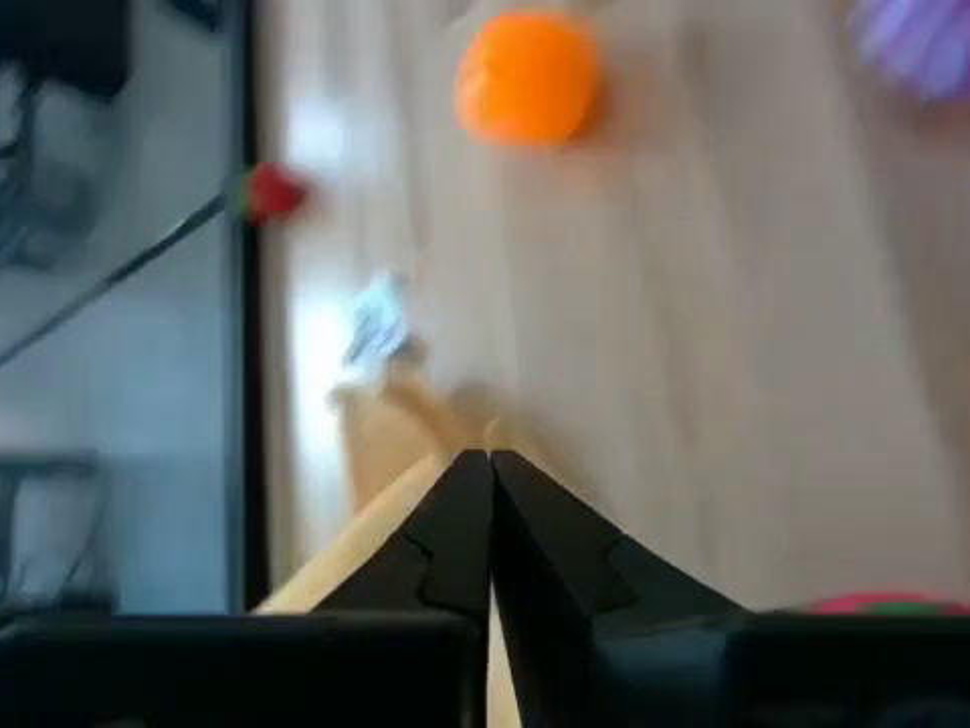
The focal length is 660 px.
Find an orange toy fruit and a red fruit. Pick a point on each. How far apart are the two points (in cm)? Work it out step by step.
Orange toy fruit: pixel (530, 63), depth ≈ 24.4 cm
Red fruit: pixel (275, 191), depth ≈ 39.3 cm
Difference in the image plane ≈ 13.3 cm
Depth difference = 39.3 - 24.4 = 14.9 cm
Straight-line distance = √(difference in the image plane² + depth difference²) = √(13.3² + 14.9²) = 20.0 cm
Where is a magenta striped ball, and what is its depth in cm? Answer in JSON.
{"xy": [952, 49], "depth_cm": 16.3}
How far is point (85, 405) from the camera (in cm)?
273.5
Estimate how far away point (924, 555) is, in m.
0.177
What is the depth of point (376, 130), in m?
0.363
